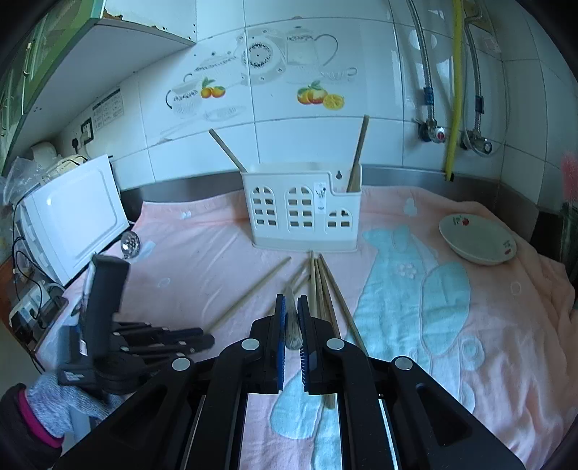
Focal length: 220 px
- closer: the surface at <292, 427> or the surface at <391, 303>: surface at <292, 427>
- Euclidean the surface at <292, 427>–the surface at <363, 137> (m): 0.343
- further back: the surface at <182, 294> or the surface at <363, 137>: surface at <182, 294>
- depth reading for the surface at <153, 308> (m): 0.286
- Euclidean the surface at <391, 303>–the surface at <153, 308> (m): 0.345
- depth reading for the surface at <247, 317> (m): 0.273
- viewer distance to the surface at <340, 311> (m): 0.268
